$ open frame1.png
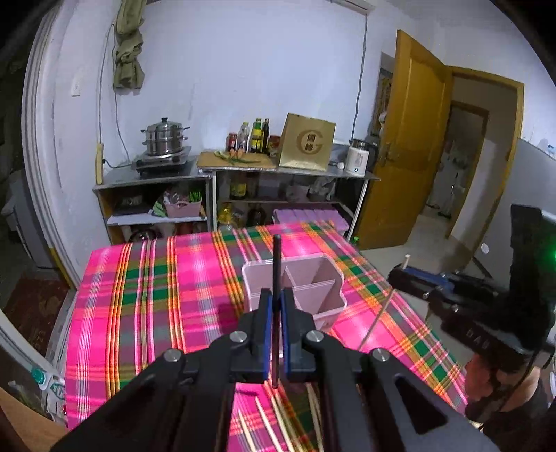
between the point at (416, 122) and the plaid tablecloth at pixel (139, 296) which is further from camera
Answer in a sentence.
The point at (416, 122) lies farther out.
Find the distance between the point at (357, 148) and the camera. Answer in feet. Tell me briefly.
About 4.0ft from the camera.
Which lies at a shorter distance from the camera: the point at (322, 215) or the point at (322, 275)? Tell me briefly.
The point at (322, 275).
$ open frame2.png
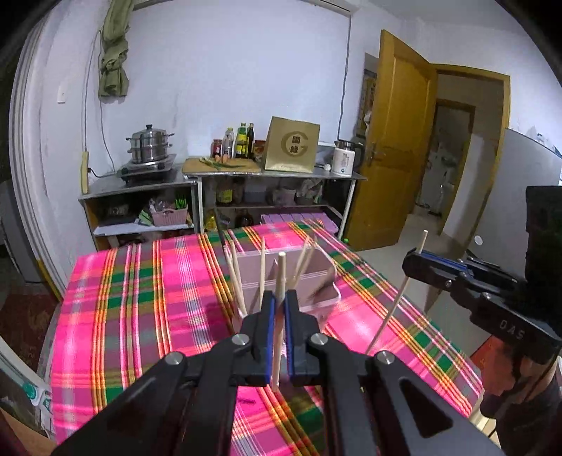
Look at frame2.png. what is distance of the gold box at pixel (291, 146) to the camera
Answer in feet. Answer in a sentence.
It's roughly 3.7ft from the lens.
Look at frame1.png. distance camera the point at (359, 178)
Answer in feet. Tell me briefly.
Looks like 4.2ft.
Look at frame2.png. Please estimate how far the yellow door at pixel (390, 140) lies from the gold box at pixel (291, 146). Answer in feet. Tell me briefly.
About 2.8ft.
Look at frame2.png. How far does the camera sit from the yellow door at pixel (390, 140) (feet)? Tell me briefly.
Maybe 4.5ft.
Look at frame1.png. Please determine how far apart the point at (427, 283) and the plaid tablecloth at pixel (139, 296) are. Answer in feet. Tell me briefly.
Roughly 1.6ft in a straight line.
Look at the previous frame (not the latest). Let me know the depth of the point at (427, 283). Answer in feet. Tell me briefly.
0.4ft.
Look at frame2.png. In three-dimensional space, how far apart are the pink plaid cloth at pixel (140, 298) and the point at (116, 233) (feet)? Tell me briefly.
approx 3.2ft
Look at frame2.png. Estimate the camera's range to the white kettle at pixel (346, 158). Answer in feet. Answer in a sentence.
I'd say 4.1ft.
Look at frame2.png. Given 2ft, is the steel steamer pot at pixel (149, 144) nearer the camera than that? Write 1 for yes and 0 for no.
0
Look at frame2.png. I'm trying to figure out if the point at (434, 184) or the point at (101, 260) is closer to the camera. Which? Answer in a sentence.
I'd say the point at (101, 260).
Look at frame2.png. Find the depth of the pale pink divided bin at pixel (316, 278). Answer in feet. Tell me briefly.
Close to 1.1ft.
